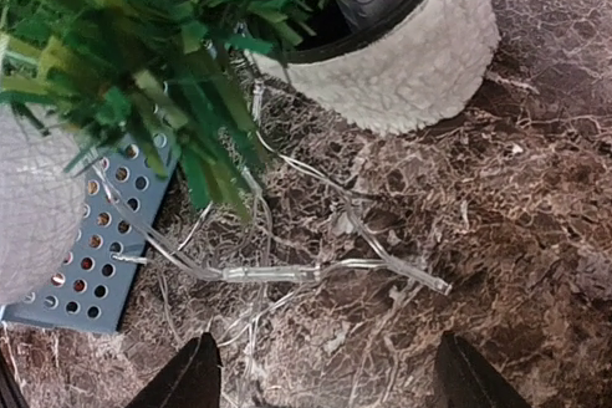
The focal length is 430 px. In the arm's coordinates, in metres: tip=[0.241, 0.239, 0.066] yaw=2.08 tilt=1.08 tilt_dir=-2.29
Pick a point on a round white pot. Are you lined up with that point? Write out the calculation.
Round white pot: pixel (407, 80)
Where the gripper would land if lowered straight down: (418, 361)
Error right in the picture ≈ 0.021 m, after correcting for the viewing angle (in raw pixels, the point is left of the landing spot)
Error up in the picture ≈ 0.089 m
Picture right, in the arm's axes = (cos(yaw), sin(yaw)) = (cos(2.08), sin(2.08)) = (-0.487, 0.873)
Picture up, in the arm's axes = (-sin(yaw), cos(yaw)) = (-0.873, -0.487)
Move = error right × picture right + error up × picture up = 0.021 × (-0.487, 0.873) + 0.089 × (-0.873, -0.487) = (-0.088, -0.025) m
Goal = tip + move = (0.241, 0.239) + (-0.088, -0.025) = (0.153, 0.214) m
Distance to move = √((-0.088)² + (-0.025)²) = 0.091 m
Lined up (within 0.02 m)? 0.091 ≥ 0.02, so no
